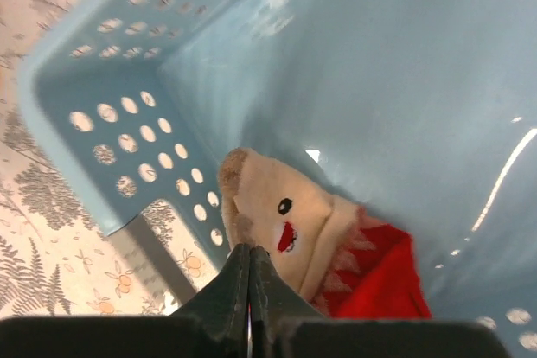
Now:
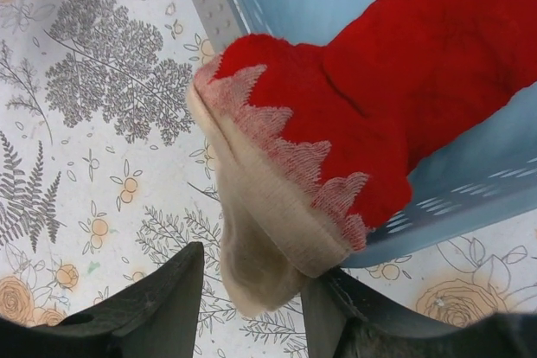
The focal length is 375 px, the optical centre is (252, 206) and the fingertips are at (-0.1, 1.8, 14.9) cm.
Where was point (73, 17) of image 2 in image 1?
[25, 129]
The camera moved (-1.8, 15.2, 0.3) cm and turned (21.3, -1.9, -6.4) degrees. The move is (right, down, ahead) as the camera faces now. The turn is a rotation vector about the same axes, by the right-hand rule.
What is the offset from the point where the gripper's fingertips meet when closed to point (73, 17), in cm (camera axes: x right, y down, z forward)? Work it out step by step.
Match in image 1: (25, 129)
Lens distortion: small
Without the rotation = (25, 129) rotated by (-21.3, 1.9, 6.4) degrees = (47, 246)
Parallax in y = 246 - 17 = 229 px
Pixels from centre = 246 - 206 = 40 px
Depth = (focal length × move down - pixels from centre × move ahead) / parallax = (375 × 15.2 - 40 × 0.3) / 229 = (5700 - 12) / 229 = 5688 / 229 = 24.8 cm
Right of the camera ≈ -12.0 cm
Down from the camera ≈ -12.7 cm
Offset = (right, down, depth) - fingertips = (-12.0, -12.7, 24.8) - (-0.1, 1.8, 14.9) = (-11.9, -14.5, 9.9) cm
Between the fingers? no
